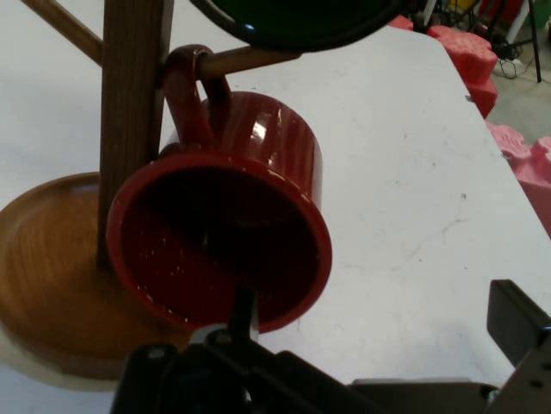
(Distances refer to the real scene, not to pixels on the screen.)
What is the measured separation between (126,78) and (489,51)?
2.817 ft

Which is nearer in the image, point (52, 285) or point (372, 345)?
point (52, 285)

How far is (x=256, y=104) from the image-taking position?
0.847ft

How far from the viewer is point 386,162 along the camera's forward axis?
1.607 ft

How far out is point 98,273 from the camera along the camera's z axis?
298 mm

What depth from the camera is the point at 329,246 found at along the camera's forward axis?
0.717 ft

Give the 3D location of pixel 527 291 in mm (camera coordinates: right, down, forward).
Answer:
(188, 63, 393)

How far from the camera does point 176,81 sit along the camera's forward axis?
0.216 meters

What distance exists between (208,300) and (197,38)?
0.422m

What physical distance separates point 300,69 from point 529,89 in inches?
80.51

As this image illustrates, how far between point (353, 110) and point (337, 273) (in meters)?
0.248

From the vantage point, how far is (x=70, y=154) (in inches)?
15.54

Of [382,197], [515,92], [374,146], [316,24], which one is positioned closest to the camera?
[316,24]

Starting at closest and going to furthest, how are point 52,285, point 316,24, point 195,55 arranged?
point 316,24, point 195,55, point 52,285

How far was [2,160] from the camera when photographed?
1.225ft

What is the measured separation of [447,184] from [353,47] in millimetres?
287

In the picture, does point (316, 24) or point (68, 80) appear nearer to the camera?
point (316, 24)

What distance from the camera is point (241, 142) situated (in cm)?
22.1

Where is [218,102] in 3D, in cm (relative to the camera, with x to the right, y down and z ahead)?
(-2.8, -5.1, 25.7)

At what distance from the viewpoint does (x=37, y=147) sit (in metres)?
0.394

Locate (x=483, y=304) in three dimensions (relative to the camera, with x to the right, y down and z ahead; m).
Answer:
(0.146, 0.069, 0.370)

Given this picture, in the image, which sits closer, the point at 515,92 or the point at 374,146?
the point at 374,146

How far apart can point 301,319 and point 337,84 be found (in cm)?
34.6
